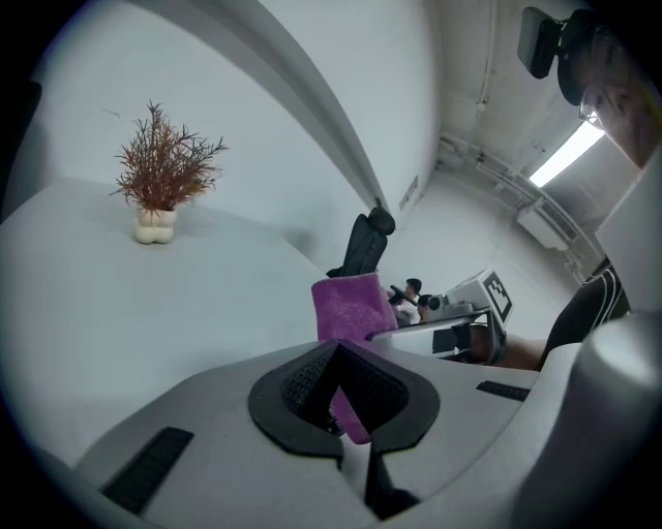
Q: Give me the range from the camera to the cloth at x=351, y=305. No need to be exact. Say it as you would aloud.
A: Fourteen centimetres
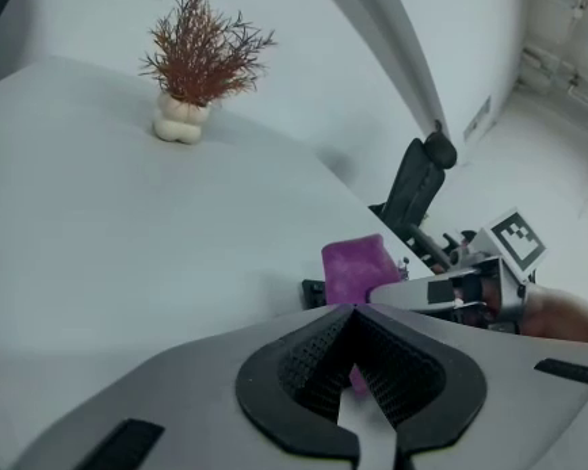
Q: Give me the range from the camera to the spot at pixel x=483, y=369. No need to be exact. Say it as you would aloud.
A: Four centimetres
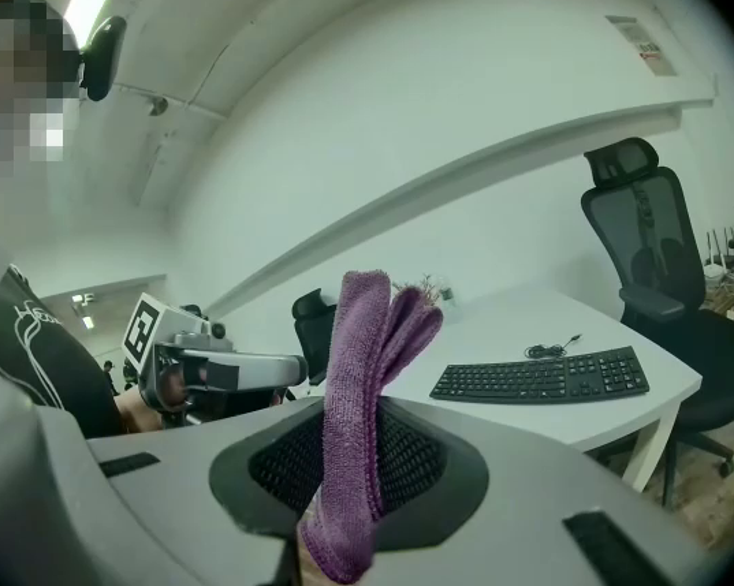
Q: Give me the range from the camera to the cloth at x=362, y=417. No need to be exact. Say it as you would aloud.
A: Eight centimetres
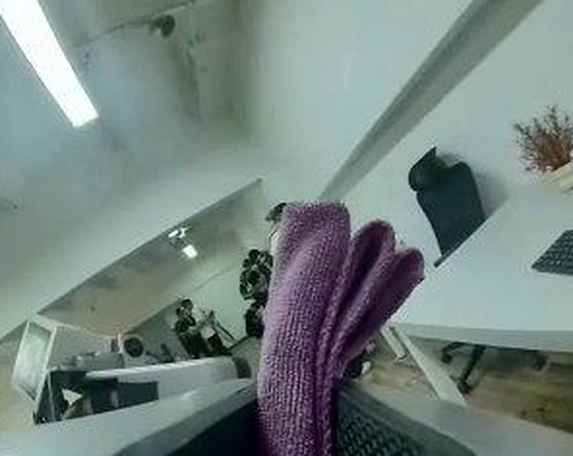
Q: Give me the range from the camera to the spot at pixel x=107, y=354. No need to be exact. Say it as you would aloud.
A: Twenty centimetres
